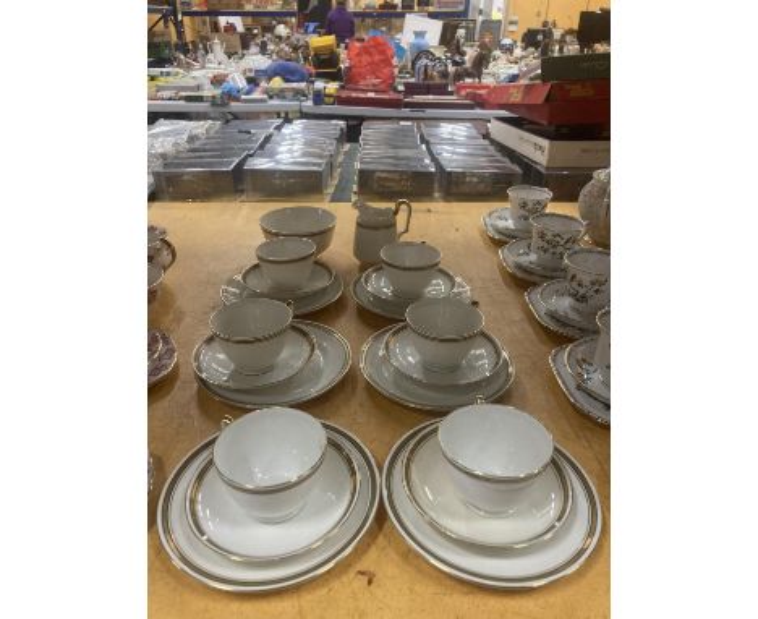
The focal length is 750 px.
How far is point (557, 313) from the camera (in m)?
0.844
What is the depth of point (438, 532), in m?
0.555
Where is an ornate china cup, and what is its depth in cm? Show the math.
Location: (493, 454)
Edges: (462, 409), (517, 501)
Size in the image = sqrt((517 - 462)^2 + (501 - 409)^2) = 107 px
True size ≈ 8.8 cm
Distance from the camera = focal length * true size / size in the image = 750 * 8.8 / 107 = 61.7 cm
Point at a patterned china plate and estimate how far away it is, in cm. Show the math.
Location: (263, 569)
Edges: (162, 545), (376, 508)
Size in the image = sqrt((376 - 162)^2 + (545 - 508)^2) = 217 px
True size ≈ 15.5 cm
Distance from the camera = focal length * true size / size in the image = 750 * 15.5 / 217 = 53.6 cm
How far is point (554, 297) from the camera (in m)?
0.890
